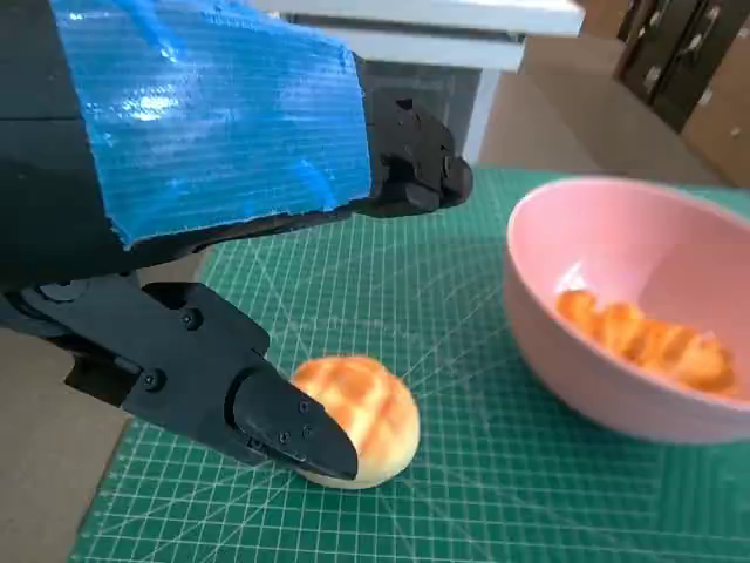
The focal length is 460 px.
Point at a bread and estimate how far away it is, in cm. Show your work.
Pixel: (360, 393)
Endpoints: (351, 357), (363, 487)
Span in the image = √((363 − 351)² + (487 − 357)²) = 131 px
Physical span ≈ 6.6 cm
Depth = focal length × physical span / span in the image = 460 × 6.6 / 131 = 23.2 cm
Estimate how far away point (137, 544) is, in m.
0.220
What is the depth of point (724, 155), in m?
1.965
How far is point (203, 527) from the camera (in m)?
0.228
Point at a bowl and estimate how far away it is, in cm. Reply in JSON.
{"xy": [649, 245], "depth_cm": 33.7}
